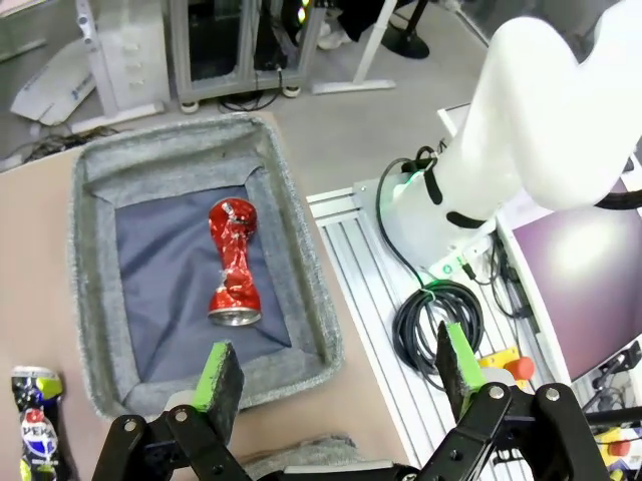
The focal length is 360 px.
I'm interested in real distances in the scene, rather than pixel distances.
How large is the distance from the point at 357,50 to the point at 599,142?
2022 mm

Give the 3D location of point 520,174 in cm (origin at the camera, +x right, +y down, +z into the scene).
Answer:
(20.2, -7.2, 32.7)

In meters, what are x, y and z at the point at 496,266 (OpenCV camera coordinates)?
(0.328, 0.038, 0.628)

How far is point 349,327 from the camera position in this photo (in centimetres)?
40.4

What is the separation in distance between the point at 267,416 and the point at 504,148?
38.7 centimetres

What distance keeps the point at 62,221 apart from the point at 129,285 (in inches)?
5.23

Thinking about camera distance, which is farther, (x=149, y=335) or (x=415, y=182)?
(x=415, y=182)

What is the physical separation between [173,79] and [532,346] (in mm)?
1728

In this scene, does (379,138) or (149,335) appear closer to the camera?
(149,335)

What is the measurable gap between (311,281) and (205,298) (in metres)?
0.122

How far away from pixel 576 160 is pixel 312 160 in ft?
4.482

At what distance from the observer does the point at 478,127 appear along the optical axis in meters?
0.380

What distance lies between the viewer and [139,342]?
332 millimetres

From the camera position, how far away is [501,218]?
2.060 feet

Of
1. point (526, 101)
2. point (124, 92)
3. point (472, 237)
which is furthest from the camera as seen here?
point (124, 92)

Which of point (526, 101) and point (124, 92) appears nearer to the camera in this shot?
point (526, 101)

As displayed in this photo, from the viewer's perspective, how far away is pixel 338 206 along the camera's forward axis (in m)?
0.626

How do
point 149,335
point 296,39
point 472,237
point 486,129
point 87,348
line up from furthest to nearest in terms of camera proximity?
point 296,39
point 472,237
point 486,129
point 149,335
point 87,348

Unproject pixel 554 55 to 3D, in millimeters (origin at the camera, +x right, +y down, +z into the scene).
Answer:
(229, -187, 270)

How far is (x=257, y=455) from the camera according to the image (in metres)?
0.321

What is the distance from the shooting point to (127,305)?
1.126 feet

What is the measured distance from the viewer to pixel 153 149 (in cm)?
36.5

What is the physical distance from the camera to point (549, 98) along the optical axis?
274 millimetres
